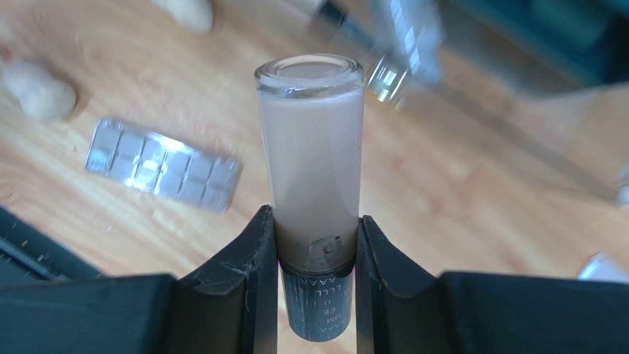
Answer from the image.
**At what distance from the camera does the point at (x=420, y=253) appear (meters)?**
0.364 m

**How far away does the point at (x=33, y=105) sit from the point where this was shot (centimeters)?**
28.6 cm

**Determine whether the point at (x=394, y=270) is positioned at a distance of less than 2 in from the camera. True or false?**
false

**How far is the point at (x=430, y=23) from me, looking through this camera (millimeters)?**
212 mm

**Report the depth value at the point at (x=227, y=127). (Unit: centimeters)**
33.6 cm

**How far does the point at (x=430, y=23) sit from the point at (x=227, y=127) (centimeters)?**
20.3 cm

